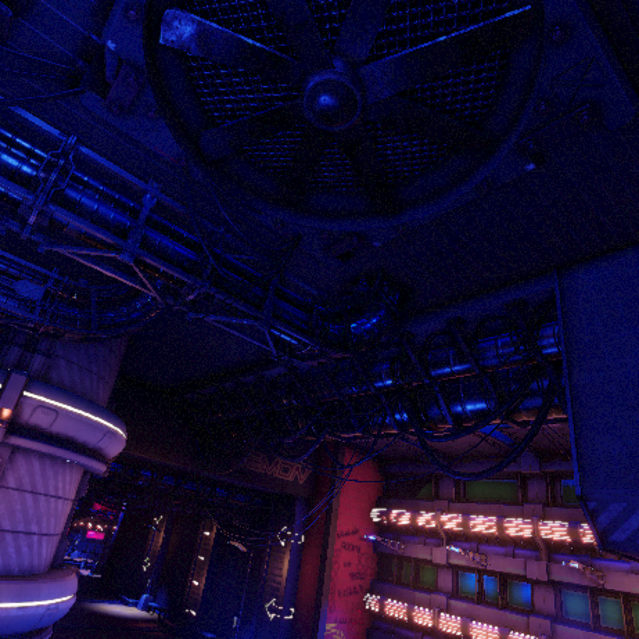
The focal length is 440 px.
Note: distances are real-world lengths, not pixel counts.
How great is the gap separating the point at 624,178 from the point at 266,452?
22.3 meters

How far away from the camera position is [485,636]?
66.0 ft

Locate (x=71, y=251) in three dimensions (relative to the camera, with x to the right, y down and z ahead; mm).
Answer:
(-3687, -993, 6375)

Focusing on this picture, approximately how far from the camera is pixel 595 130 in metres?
6.87

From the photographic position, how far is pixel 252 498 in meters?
27.5

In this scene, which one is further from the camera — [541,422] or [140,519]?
[140,519]

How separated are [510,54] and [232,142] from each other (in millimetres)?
3666

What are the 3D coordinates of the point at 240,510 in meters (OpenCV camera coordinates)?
(-5.34, 12.79, 28.73)

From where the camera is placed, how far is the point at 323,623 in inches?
898

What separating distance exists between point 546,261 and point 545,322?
2.12 meters

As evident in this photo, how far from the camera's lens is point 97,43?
6043mm

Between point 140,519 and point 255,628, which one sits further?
point 140,519

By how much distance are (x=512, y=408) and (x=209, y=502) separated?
859 inches

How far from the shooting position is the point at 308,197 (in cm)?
774

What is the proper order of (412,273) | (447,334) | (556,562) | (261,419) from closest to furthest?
(412,273), (447,334), (261,419), (556,562)

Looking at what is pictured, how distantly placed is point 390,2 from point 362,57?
620 mm

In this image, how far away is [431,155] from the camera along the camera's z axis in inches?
269

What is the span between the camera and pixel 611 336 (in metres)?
8.45

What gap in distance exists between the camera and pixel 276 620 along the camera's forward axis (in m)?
23.8

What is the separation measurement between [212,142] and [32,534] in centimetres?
1147

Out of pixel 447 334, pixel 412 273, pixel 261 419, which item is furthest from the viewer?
pixel 261 419

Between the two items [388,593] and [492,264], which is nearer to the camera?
[492,264]

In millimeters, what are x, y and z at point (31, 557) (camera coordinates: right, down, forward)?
(-7806, 6455, 11226)
